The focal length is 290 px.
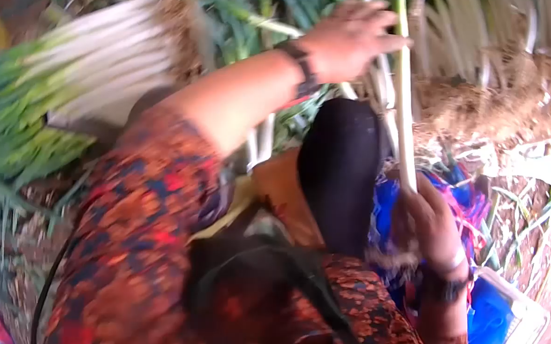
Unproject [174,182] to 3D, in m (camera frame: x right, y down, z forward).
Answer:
(-0.079, 0.008, 0.214)

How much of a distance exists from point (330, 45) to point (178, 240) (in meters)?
0.26

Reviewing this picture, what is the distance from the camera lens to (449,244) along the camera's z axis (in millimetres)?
302

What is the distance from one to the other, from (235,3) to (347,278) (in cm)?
82.9

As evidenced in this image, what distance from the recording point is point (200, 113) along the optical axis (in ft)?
0.78

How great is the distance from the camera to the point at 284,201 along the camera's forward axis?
437 mm

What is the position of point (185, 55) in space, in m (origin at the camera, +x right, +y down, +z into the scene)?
(-0.162, -0.210, 0.470)

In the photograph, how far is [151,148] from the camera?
0.21 meters

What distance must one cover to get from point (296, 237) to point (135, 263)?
0.27 m

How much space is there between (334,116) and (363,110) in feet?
0.13

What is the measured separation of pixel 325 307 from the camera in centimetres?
21.9

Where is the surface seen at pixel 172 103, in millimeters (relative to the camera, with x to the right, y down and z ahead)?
(-93, -61, 242)

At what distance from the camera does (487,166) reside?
2.422 ft

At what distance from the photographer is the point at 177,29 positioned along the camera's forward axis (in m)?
0.46

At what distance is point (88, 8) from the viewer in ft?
2.62

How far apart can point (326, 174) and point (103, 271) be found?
0.953 feet

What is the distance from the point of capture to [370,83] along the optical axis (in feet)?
2.52

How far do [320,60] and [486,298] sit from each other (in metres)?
0.82
